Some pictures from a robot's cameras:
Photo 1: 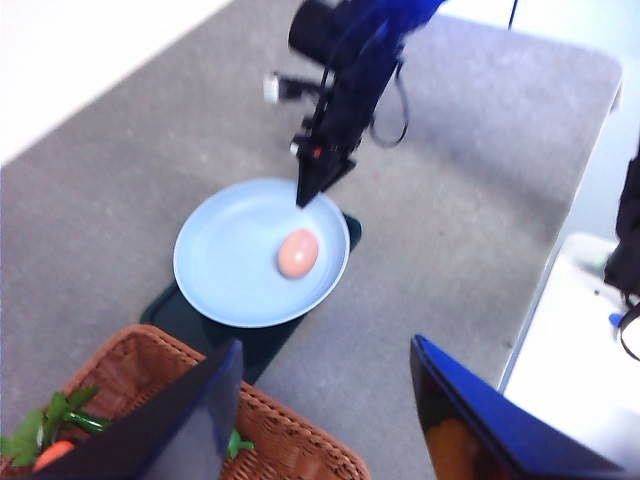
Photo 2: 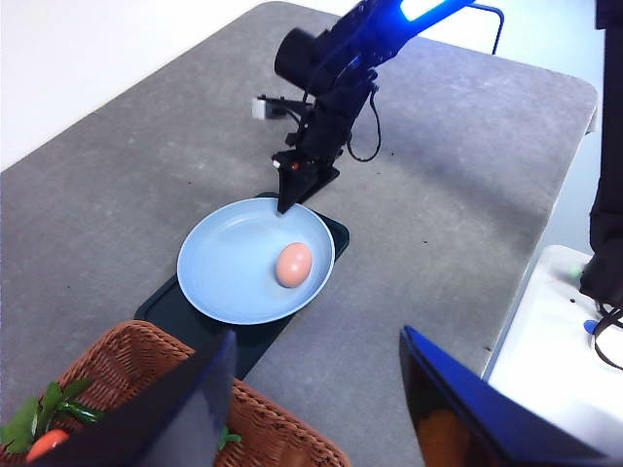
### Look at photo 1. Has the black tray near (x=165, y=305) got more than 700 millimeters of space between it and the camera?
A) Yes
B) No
B)

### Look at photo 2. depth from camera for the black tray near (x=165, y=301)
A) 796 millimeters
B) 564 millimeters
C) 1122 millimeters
B)

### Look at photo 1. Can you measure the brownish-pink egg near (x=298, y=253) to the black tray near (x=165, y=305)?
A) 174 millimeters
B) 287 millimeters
A)

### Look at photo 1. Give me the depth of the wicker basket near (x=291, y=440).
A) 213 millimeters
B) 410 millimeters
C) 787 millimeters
B)

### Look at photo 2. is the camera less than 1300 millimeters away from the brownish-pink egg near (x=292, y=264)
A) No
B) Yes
B)

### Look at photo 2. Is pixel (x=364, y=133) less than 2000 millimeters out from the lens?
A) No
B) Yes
B)

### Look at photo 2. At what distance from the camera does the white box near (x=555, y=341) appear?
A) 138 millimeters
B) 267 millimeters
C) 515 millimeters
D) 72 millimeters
C)

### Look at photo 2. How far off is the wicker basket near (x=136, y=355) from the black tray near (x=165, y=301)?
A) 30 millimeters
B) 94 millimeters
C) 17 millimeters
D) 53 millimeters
B)

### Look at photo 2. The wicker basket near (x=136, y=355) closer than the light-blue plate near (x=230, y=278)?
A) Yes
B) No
A)

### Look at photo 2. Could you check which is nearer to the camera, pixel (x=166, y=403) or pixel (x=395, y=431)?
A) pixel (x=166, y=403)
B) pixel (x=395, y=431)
A)

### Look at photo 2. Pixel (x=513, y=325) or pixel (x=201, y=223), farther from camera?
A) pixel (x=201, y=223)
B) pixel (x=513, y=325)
A)

